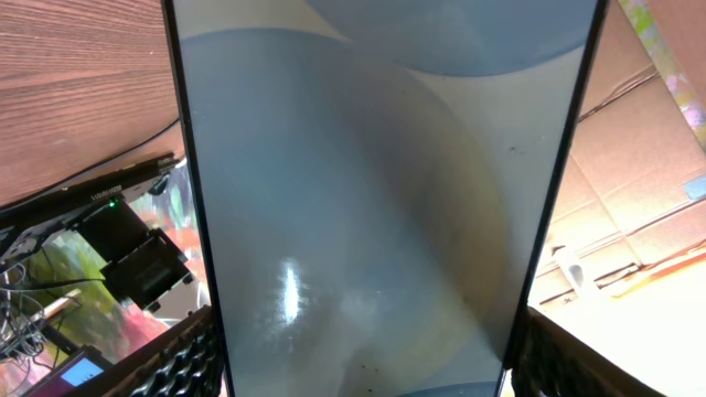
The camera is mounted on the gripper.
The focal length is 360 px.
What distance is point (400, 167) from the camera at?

7.4 cm

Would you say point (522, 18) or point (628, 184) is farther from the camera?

Point (628, 184)

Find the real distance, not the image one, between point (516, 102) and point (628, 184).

95.4 cm

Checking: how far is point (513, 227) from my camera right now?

7.9 cm

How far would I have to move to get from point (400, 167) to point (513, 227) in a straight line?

2.9 cm

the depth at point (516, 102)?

6.9 cm

